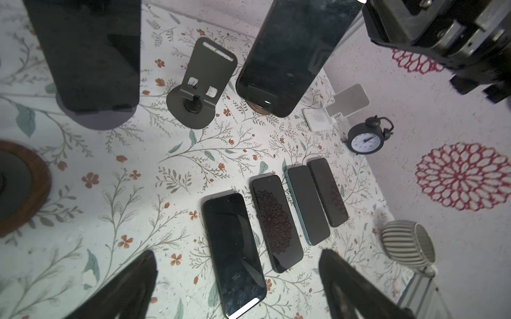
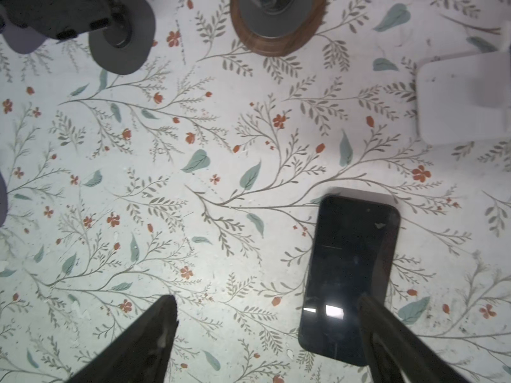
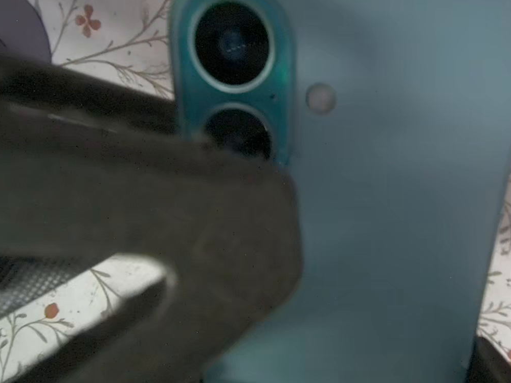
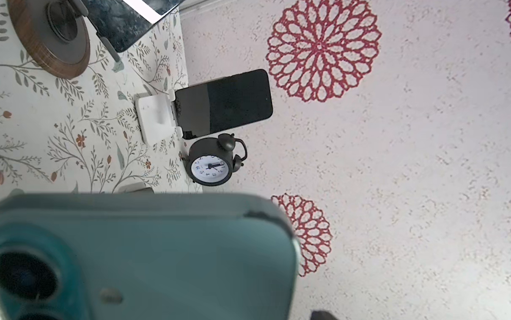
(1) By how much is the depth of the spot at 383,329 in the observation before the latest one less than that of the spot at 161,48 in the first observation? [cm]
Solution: 25.2
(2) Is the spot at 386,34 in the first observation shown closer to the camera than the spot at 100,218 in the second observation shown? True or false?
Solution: true
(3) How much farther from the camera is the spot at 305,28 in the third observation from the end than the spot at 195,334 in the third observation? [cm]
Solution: 15.1
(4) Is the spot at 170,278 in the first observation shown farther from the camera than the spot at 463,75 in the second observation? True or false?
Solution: true
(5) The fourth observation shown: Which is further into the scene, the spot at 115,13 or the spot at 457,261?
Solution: spot at 457,261
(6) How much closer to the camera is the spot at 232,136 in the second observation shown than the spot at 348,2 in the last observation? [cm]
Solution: 41.2
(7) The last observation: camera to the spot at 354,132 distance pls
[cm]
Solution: 64.3
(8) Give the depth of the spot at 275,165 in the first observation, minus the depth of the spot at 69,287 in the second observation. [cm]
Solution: 9.3
